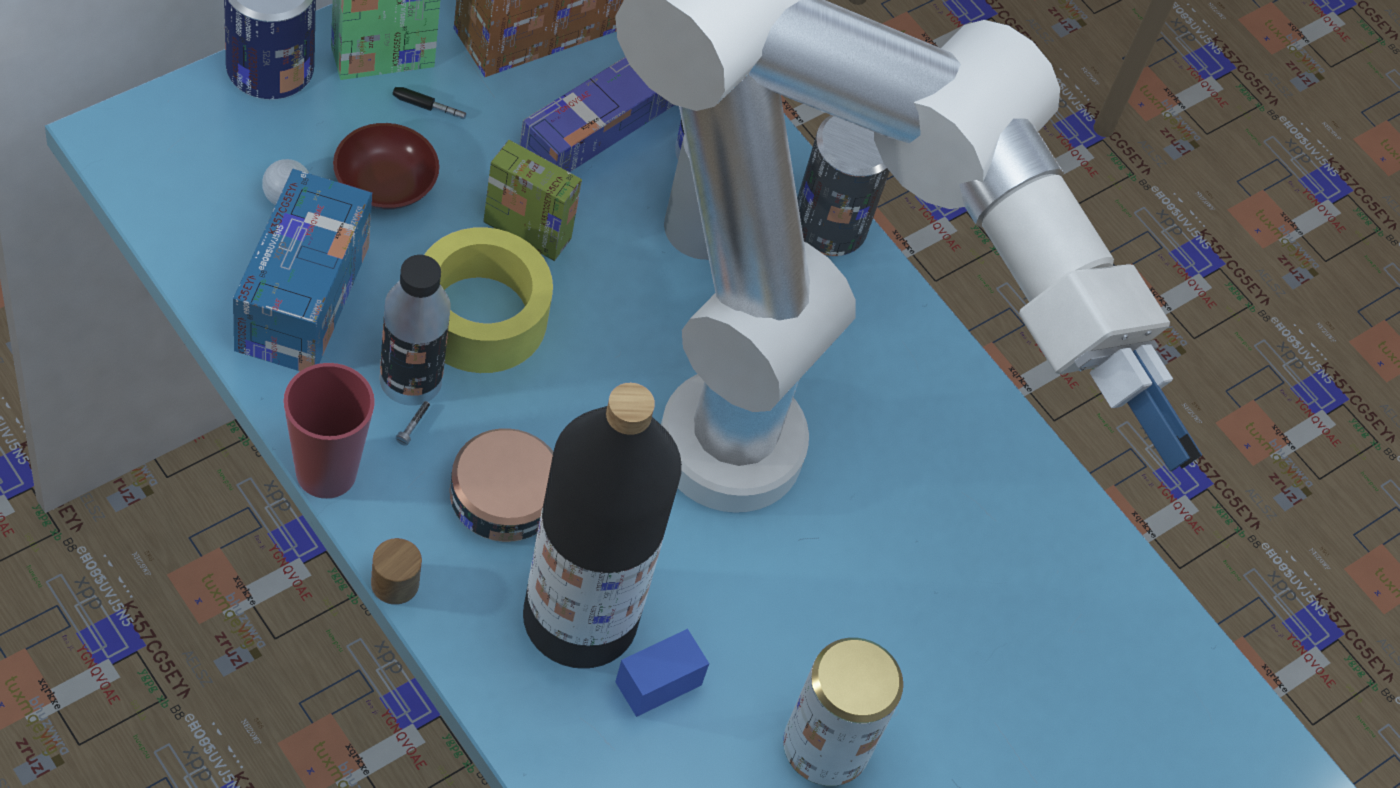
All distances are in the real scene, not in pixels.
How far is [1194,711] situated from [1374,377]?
1356 mm

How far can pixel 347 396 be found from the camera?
184.1 cm

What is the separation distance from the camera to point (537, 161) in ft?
6.46

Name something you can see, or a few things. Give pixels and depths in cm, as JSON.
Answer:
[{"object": "can", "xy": [842, 711], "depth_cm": 171.3}]

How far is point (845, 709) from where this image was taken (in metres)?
1.71

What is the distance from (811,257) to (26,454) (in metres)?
1.33

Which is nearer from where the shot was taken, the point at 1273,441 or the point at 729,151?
the point at 729,151

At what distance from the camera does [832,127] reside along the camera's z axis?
1.99 m

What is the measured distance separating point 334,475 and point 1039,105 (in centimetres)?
59.4

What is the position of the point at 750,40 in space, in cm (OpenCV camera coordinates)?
(3.2, -22.5, 156.3)

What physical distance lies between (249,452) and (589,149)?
0.92 meters

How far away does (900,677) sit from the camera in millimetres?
1734

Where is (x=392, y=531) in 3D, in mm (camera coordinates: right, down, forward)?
(-234, 105, 1871)

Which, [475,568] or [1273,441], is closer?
[475,568]

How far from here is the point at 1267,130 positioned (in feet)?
10.91

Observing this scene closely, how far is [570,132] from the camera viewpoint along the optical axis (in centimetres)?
204.6

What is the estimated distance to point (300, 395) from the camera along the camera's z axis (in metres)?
1.83

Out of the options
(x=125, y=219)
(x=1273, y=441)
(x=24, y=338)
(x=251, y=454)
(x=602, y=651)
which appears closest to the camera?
(x=602, y=651)
